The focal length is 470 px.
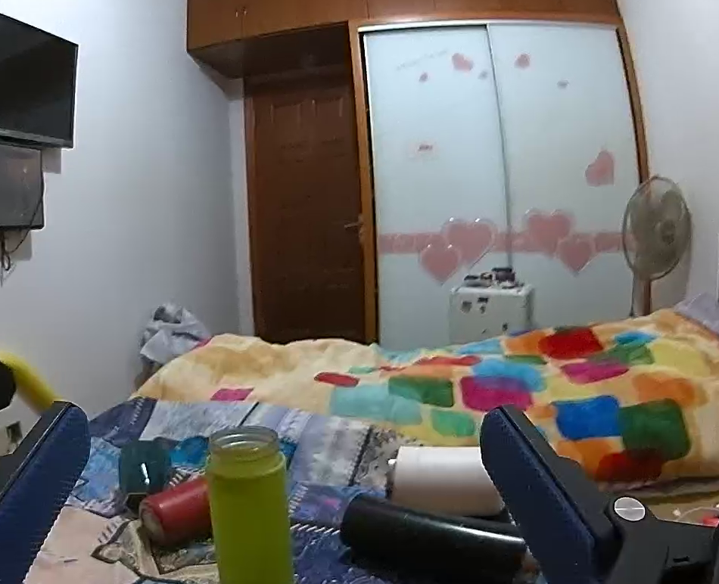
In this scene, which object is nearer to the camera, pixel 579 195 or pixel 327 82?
pixel 579 195

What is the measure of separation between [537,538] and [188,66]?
9.695 feet

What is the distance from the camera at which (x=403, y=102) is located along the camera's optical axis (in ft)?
7.594

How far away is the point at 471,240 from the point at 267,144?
62.97 inches

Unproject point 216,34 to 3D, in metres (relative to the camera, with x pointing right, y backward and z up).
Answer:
(-0.794, -2.378, 1.532)

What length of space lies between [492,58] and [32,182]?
2.212 metres

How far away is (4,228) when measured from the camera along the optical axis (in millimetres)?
1152

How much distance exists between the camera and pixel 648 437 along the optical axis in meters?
0.765

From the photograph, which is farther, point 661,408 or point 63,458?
point 661,408

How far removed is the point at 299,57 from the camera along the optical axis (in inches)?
107.08

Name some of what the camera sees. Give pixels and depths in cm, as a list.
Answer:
- black cup (437, 531): 39.4 cm
- teal cup (145, 463): 51.6 cm
- bed (524, 383): 102.2 cm

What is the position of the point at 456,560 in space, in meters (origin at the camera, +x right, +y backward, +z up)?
(0.098, -0.372, -0.243)

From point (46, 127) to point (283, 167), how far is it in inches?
74.55

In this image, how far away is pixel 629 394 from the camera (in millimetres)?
894

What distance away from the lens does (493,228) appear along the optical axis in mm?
2310

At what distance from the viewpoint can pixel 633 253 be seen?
66.45 inches

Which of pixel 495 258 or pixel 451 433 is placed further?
pixel 495 258

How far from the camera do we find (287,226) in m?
3.127
